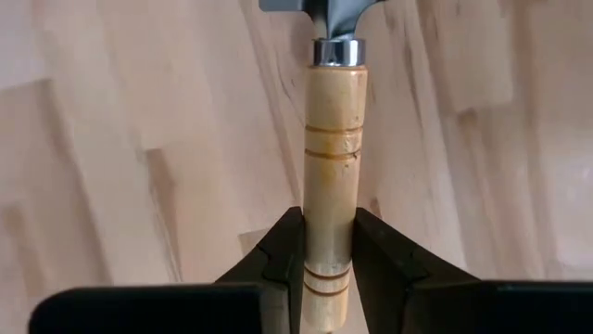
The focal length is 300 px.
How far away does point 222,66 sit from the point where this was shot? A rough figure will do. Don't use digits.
Seven inches.
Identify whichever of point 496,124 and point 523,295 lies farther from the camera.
Point 496,124.
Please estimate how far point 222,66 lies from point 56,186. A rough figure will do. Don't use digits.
Five inches.
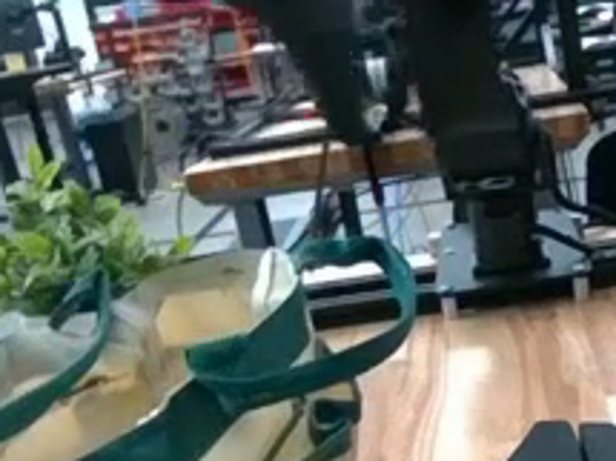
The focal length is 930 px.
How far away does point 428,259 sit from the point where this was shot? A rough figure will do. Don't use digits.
Thirty-three inches.
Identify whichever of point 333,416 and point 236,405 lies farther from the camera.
Point 333,416.
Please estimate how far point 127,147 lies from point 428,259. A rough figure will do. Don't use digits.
One hundred forty inches.
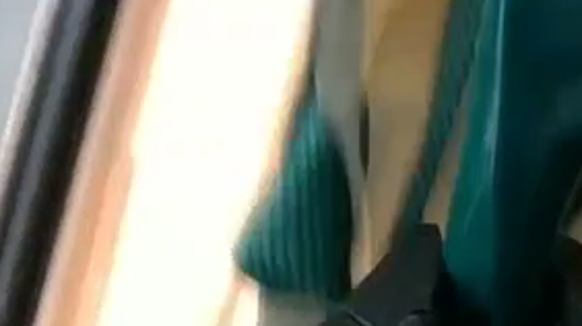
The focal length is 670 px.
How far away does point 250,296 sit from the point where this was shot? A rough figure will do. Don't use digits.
Eleven inches.
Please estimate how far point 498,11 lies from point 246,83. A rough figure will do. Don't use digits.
Nine inches.
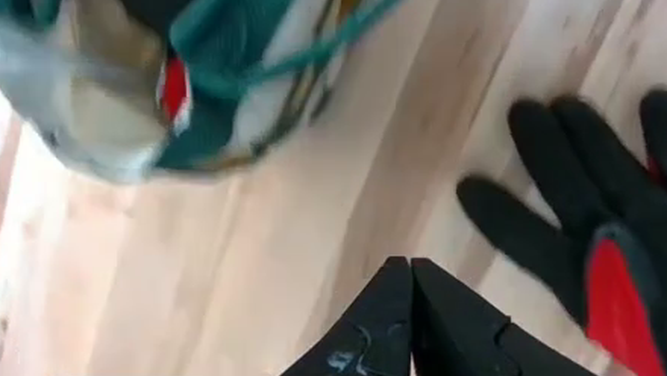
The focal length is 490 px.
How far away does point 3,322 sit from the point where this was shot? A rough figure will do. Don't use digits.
Fifteen inches.
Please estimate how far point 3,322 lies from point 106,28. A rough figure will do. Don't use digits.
Eleven inches.
